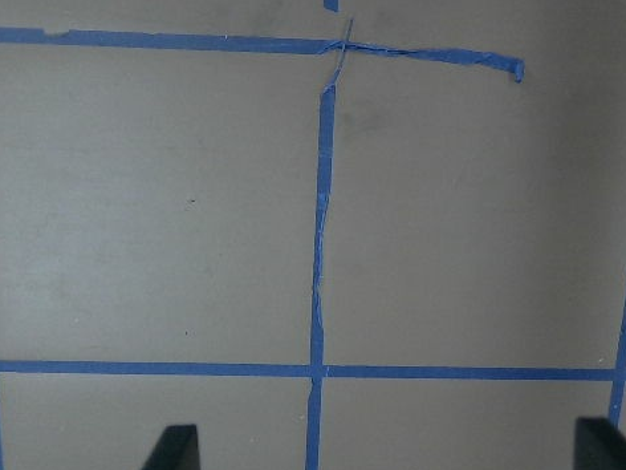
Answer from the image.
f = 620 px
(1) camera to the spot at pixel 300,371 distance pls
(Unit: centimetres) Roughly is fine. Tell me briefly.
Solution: I'd estimate 48 cm.
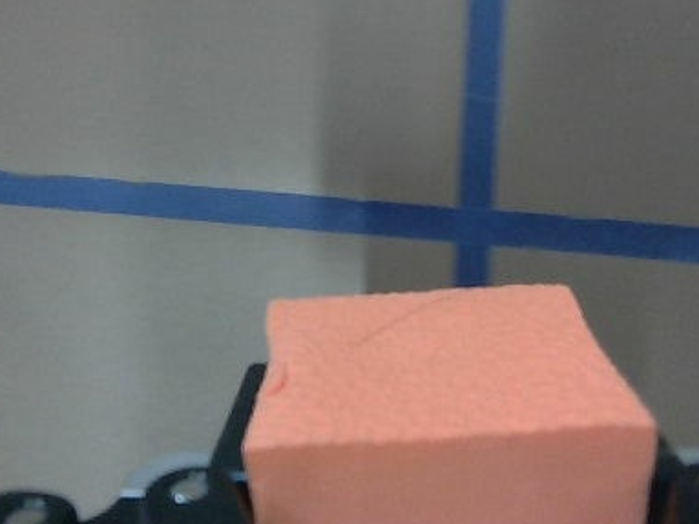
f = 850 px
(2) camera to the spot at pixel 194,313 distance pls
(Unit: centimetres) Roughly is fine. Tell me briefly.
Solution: I'd estimate 24 cm.
